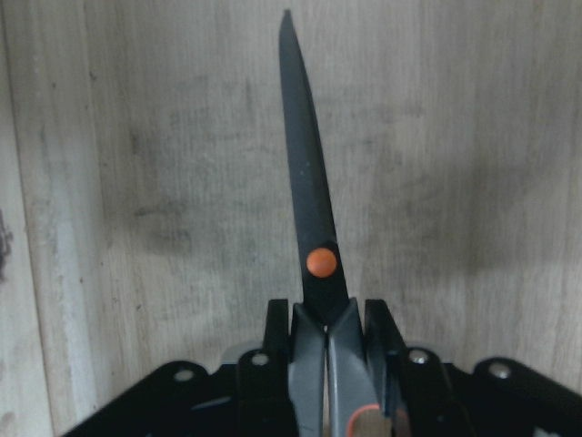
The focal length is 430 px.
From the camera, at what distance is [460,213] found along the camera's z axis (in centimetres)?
18.0

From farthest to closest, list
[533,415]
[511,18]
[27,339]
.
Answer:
[511,18] > [27,339] > [533,415]

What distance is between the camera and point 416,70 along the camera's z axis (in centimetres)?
17.2

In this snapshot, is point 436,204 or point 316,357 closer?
point 316,357

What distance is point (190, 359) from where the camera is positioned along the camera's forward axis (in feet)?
0.625

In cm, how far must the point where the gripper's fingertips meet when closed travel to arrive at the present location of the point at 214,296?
5.6

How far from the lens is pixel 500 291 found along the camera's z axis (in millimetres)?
185

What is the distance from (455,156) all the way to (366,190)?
39 mm

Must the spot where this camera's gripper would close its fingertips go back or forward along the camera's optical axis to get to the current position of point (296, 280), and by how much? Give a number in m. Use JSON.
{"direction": "forward", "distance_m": 0.026}

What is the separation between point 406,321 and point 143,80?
0.151 meters

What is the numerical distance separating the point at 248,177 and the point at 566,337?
15.7cm

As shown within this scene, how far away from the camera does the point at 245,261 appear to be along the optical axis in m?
0.184

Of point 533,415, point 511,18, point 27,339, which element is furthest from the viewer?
point 511,18

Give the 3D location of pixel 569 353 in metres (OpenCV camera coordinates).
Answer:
(0.121, 0.061, 0.190)

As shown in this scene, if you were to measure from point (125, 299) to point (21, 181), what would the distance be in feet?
0.227

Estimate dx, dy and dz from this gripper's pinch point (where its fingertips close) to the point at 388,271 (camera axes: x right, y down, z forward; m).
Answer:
(0.027, -0.015, 0.025)

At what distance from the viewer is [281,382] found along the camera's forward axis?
10.1cm

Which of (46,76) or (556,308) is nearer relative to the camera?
(46,76)

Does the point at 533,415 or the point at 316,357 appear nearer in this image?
the point at 533,415

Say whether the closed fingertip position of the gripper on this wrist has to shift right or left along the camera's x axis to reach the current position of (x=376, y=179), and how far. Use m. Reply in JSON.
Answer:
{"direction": "right", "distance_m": 0.021}

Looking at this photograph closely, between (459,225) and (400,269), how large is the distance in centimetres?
3.1

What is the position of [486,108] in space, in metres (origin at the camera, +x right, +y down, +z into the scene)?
(0.077, -0.045, 0.175)

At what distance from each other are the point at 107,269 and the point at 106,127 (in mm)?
60

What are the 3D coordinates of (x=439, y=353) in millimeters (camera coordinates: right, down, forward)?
(38, 37, 114)

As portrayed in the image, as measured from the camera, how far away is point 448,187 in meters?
0.179

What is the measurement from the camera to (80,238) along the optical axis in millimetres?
162

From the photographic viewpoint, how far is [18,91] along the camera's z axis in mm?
139
